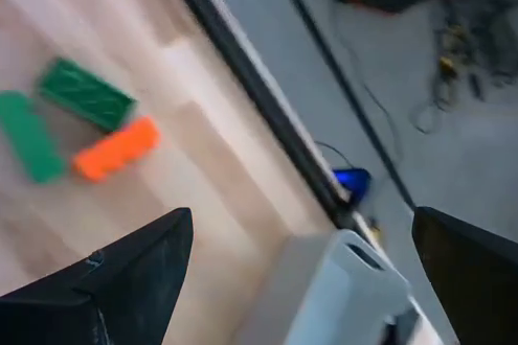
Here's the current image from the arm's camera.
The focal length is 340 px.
The grey bin located at (x=333, y=298) and the orange block located at (x=130, y=142): which one is farther from the gripper's fingertips?
grey bin

Across the image, toward the grey bin located at (x=333, y=298), which way does the green block located at (x=21, y=123) need to go? Left or right?
right

Which way, closer to the camera or farther from it, must the grey bin located at (x=333, y=298) be carried to arrive at the green block located at (x=21, y=123)?
closer

Against the green block located at (x=21, y=123), is the grey bin located at (x=333, y=298) down or up in the picture?
down

